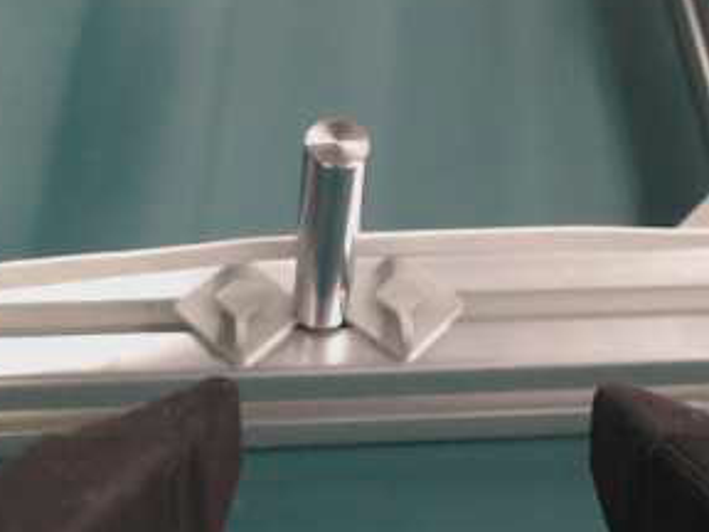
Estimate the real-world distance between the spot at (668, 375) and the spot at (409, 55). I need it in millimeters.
I'd say 124 millimeters.
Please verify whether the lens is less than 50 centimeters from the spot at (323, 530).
Yep.
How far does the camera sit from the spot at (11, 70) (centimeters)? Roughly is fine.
40 centimeters, roughly.
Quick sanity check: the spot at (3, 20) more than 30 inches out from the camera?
Nope.
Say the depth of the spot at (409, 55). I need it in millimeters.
Estimated at 413 millimeters.
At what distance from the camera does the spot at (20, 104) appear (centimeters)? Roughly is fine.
Around 39 centimeters.
